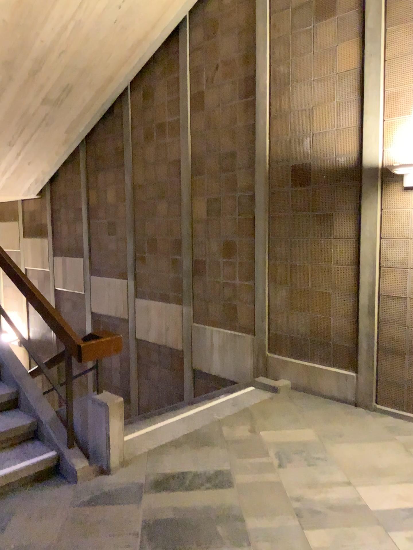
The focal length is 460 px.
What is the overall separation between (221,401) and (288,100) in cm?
308

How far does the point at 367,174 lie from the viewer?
4098 millimetres

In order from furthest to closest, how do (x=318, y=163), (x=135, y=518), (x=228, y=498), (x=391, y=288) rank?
(x=318, y=163) > (x=391, y=288) > (x=228, y=498) > (x=135, y=518)

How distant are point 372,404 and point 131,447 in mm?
2224

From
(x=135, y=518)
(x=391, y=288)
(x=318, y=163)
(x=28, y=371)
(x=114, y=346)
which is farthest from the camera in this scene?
(x=318, y=163)

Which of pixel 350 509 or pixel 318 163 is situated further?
pixel 318 163

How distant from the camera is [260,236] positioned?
4.96 metres

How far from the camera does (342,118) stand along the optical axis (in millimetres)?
4223

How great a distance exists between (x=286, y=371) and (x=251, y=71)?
10.7 ft

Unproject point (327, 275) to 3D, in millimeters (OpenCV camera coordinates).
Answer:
(1188, 59, 4477)

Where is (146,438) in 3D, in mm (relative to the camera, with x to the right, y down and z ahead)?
(-464, 1327, 3580)

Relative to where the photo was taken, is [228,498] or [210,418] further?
[210,418]

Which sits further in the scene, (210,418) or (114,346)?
(210,418)

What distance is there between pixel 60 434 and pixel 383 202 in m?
3.25

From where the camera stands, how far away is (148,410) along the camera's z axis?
4945 millimetres

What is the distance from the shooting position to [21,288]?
11.0 feet

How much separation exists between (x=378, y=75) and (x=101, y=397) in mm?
3479

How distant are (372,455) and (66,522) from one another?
2141 millimetres

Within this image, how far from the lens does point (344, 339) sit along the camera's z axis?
4.39m

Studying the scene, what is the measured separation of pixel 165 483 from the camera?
301 centimetres

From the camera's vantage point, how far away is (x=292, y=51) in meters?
4.56

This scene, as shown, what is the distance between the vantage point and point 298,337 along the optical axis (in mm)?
4762

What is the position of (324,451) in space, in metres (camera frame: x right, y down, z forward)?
(0.89, 1.37, 3.43)
